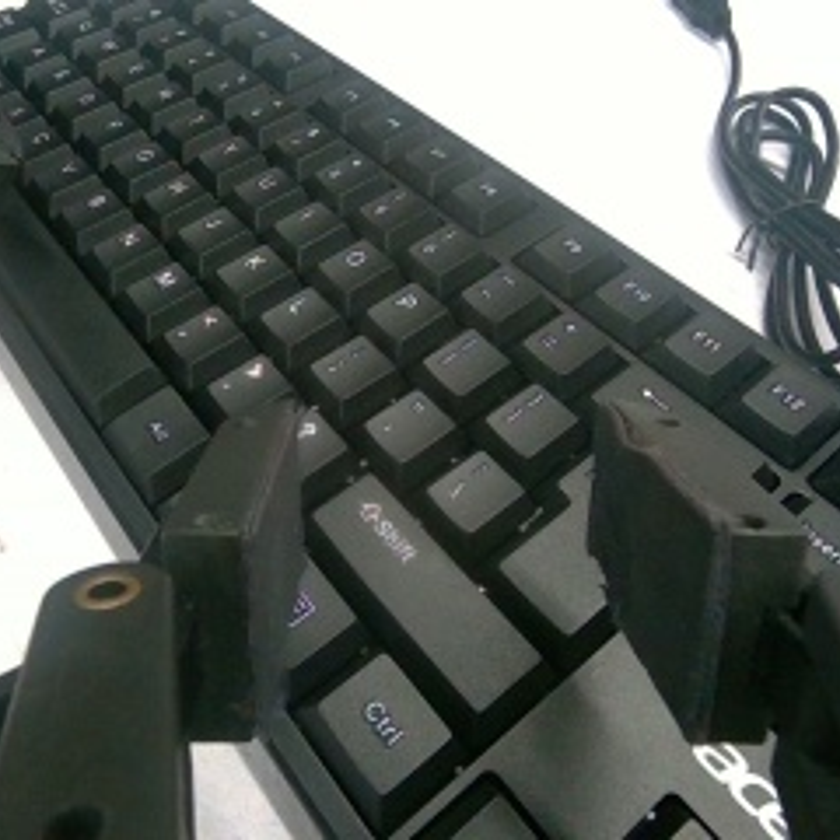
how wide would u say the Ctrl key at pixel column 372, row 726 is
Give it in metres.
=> 0.017 metres.
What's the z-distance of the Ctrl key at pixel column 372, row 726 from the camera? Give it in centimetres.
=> 11.6 centimetres.
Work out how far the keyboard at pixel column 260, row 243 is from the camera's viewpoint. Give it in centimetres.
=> 18.9 centimetres.
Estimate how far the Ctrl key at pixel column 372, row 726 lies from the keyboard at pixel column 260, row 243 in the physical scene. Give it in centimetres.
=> 12.0 centimetres.
